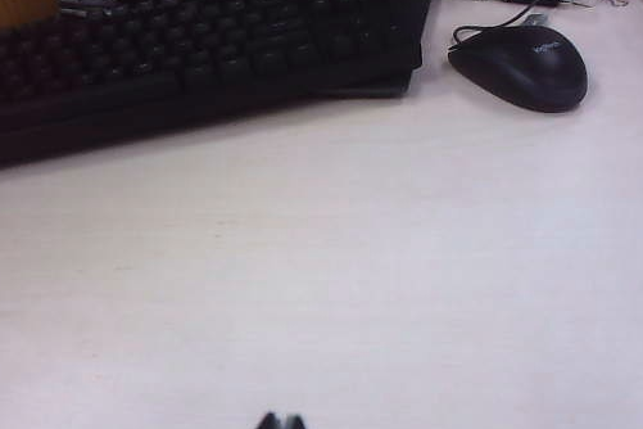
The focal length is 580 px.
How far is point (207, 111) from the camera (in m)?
0.39
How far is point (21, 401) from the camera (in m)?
0.24
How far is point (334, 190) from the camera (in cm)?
33.9
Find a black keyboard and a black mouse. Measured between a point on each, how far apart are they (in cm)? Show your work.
Black keyboard: pixel (163, 48), depth: about 41.1 cm
Black mouse: pixel (521, 68), depth: about 38.0 cm
Offset in the image plane: about 24.3 cm
Depth offset = 41.1 - 38.0 = 3.1 cm
Distance = sqrt(offset in the image plane^2 + depth offset^2) = sqrt(24.3^2 + 3.1^2) = 24.5 cm
